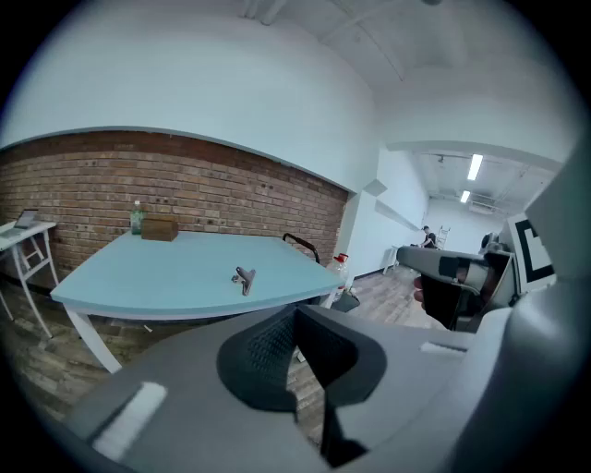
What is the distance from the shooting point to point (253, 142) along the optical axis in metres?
0.836

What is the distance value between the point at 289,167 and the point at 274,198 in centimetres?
31.0

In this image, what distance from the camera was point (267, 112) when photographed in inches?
31.51

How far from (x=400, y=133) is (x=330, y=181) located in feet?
3.804

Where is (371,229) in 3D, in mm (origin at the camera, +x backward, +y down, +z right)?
(-2214, -111, 1313)

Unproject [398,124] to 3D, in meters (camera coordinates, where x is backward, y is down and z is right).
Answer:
(-1.220, -1.405, 1.294)

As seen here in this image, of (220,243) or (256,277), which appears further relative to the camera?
(220,243)

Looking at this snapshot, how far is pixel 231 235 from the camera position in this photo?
3.397ft

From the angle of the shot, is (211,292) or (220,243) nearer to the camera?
(211,292)

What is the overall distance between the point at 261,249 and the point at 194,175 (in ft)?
2.322

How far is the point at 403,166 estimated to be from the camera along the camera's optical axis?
6.961 ft

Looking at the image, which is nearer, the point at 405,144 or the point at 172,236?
the point at 172,236

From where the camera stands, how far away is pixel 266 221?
3.927ft

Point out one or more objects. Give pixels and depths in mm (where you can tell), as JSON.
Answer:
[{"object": "brown box", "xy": [160, 229]}, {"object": "green bottle", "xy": [137, 217]}, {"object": "metal clip", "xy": [243, 278], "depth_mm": 490}]

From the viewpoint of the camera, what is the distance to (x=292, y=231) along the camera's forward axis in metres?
1.377

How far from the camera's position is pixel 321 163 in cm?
118.2

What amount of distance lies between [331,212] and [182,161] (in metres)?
1.509

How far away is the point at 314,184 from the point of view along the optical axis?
136.2cm
